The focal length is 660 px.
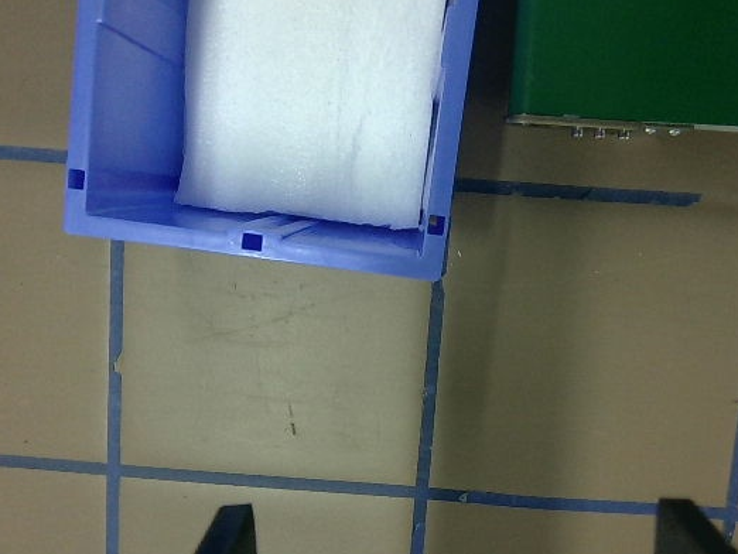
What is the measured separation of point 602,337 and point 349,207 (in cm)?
21.3

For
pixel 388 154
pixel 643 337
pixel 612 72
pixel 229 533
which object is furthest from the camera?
pixel 643 337

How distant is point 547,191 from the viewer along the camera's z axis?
1.533 feet

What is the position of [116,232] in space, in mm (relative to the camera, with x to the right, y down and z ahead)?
(-135, -24, 363)

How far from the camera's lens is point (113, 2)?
366 mm

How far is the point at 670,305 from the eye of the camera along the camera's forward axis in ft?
1.579

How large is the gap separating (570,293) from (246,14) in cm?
29.4

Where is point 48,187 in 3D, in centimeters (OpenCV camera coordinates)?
(-23.0, -6.5, 48.9)

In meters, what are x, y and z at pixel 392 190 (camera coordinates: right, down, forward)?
(0.016, -0.058, 0.442)

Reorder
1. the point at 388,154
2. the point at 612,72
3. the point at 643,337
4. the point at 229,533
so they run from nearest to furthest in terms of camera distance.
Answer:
the point at 229,533 → the point at 612,72 → the point at 388,154 → the point at 643,337

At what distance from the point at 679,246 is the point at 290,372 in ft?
0.994

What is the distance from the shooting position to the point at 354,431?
509 mm

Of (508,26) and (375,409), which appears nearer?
(508,26)

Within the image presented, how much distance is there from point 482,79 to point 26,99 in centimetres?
32.0

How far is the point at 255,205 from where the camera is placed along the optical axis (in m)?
0.452

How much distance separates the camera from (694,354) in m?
0.489

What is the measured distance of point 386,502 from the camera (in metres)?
0.517

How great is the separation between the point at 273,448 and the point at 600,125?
1.096 ft

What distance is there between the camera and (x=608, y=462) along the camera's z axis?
0.502m

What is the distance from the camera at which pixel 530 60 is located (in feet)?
1.296

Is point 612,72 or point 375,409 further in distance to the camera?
point 375,409

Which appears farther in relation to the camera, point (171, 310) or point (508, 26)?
point (171, 310)

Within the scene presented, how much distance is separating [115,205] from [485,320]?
0.263 m
